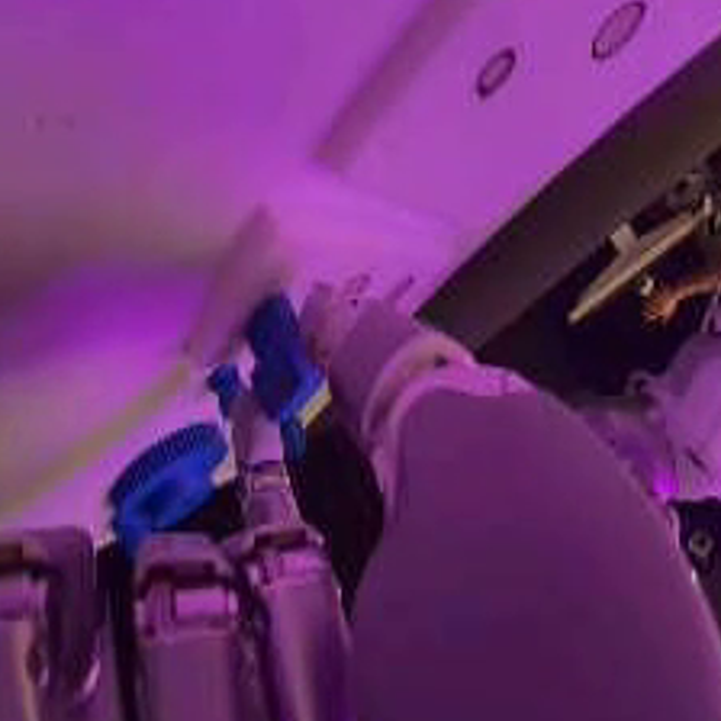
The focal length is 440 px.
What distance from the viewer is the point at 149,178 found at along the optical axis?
76 millimetres

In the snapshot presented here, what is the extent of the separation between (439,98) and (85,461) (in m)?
0.15

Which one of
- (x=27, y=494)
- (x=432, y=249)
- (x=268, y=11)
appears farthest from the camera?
(x=432, y=249)

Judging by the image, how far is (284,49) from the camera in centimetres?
7.4

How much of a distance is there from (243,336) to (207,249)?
0.123ft

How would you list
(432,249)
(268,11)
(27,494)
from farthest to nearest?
(432,249) > (27,494) > (268,11)

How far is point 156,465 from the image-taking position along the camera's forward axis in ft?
0.56

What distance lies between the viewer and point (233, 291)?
121 mm

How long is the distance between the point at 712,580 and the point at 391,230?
10.546 ft

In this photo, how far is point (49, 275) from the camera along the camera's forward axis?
0.242 ft

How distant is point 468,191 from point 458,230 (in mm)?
26

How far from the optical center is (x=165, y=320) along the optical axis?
0.12m

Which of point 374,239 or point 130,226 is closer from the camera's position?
point 130,226

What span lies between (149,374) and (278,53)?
91mm

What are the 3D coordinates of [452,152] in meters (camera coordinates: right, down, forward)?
(0.027, -0.052, 0.131)

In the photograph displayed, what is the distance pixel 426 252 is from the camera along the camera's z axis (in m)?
0.18

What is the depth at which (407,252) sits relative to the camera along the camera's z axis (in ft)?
0.57

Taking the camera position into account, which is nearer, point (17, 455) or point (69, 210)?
point (69, 210)

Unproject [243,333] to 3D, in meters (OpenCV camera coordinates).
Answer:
(-0.037, -0.008, 0.138)

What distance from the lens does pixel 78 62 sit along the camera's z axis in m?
0.05

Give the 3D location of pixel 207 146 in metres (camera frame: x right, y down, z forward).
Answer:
(-0.029, -0.034, 0.080)

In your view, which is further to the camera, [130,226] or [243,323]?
[243,323]
